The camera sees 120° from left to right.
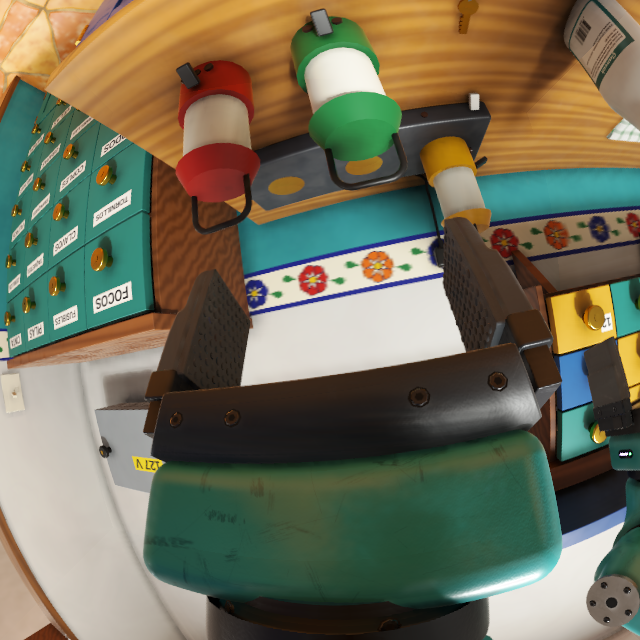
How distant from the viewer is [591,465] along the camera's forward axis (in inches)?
12.98

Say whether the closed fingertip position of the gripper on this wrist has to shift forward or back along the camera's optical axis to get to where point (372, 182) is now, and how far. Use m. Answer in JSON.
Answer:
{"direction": "forward", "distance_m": 0.082}

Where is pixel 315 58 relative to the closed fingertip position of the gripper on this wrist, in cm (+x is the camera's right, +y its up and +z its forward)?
(-1.0, 20.8, 6.9)

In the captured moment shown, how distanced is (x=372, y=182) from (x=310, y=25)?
174 millimetres

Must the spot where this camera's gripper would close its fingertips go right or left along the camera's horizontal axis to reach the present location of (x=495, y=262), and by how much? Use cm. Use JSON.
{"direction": "right", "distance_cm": 5.0}

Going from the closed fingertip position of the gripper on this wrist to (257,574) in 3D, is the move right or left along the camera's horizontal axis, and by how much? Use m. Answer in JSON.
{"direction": "left", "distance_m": 0.018}

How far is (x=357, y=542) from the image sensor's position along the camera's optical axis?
0.045m

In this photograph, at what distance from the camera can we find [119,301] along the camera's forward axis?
0.405 metres

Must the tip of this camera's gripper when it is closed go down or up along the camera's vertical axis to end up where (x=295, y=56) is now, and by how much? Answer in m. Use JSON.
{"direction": "up", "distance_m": 0.227}

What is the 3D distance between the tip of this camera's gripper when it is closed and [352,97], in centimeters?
15.2

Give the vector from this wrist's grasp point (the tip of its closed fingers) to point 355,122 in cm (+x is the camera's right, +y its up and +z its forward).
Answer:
(2.0, 12.5, 6.1)

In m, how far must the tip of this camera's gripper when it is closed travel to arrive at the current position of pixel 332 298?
0.521

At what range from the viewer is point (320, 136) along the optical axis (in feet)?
0.694

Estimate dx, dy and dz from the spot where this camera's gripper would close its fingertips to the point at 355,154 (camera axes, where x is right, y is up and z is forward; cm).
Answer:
(2.4, 12.3, 10.6)

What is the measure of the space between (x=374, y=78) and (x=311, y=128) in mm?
71

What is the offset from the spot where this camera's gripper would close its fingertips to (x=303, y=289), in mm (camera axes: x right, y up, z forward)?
(-42, 47, 536)

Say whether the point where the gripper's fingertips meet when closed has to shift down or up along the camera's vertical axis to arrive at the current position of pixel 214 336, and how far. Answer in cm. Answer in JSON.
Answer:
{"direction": "down", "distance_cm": 2.6}

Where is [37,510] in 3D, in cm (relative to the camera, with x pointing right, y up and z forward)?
(-88.9, -60.0, 53.1)

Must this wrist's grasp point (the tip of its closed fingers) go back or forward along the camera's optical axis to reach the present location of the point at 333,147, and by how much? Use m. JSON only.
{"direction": "forward", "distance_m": 0.091}

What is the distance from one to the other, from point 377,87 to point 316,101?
0.051m
